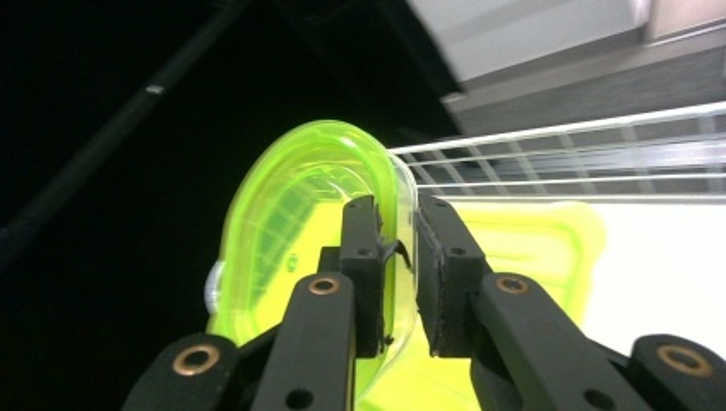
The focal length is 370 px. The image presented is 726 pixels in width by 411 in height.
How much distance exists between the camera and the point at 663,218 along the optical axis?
17.2 cm

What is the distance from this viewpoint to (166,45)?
3.394ft

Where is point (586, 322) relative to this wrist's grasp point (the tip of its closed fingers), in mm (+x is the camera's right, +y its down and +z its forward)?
(91, 46, 53)

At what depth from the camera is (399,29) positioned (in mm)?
1245

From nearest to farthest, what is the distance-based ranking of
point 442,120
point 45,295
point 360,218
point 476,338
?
point 476,338, point 360,218, point 45,295, point 442,120

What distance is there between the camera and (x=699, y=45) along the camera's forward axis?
47.52 inches

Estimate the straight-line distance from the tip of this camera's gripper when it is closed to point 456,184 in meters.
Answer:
0.154

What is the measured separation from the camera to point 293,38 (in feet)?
4.190

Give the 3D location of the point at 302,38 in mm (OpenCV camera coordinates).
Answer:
(-211, -586, 1306)

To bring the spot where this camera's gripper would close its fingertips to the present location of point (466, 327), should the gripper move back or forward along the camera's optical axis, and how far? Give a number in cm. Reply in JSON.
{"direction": "back", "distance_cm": 3.2}

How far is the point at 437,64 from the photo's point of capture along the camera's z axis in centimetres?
149.6

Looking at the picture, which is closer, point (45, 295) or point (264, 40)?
point (45, 295)

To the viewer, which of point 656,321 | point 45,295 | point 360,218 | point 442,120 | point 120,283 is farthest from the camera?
point 442,120

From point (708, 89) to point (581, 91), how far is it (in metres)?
0.369

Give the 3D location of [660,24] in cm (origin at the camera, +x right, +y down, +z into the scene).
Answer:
(102.1, -61.8, 126.8)

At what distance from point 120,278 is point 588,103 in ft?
5.342

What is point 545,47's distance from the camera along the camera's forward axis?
4.913 feet

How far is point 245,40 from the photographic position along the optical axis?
116.5 centimetres

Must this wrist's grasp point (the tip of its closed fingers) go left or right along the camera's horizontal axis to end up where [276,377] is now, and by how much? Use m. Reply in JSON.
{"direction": "left", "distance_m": 0.021}

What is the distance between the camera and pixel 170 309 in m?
1.097

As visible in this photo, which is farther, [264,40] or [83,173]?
[264,40]

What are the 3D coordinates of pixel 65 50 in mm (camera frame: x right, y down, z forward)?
(-720, -376, 898)

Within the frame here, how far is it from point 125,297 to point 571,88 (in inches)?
66.53

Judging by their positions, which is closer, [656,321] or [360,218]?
[360,218]

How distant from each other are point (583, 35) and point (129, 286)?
1769mm

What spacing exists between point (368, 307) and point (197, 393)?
3.9 centimetres

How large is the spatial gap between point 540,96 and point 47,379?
184.9cm
